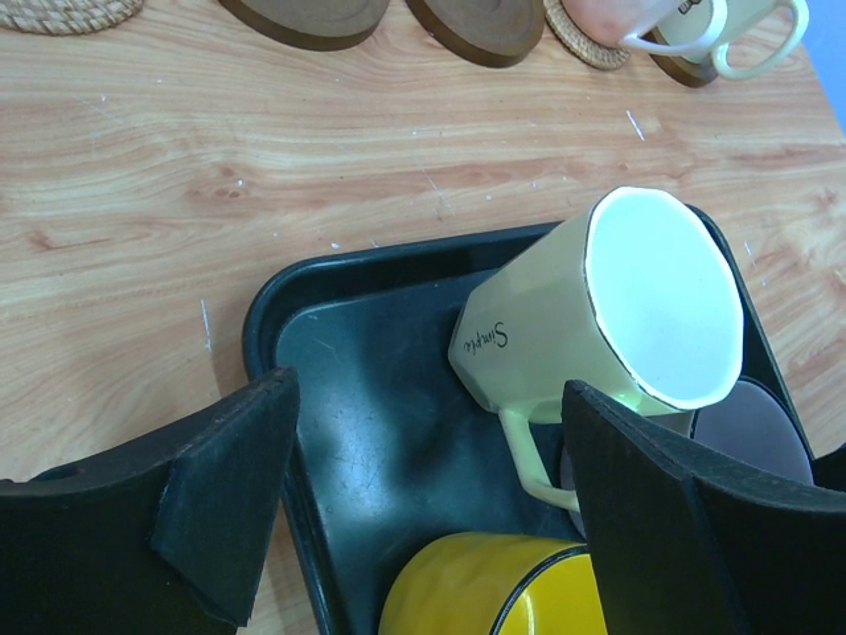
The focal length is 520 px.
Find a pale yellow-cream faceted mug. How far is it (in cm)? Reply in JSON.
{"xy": [555, 332], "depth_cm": 17.9}
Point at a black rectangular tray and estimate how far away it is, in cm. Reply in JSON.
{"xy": [266, 319], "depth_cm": 20.8}
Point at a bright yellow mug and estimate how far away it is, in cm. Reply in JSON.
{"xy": [489, 588], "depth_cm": 16.6}
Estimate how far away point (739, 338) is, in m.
0.196
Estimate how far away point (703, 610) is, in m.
0.072
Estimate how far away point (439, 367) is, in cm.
26.0
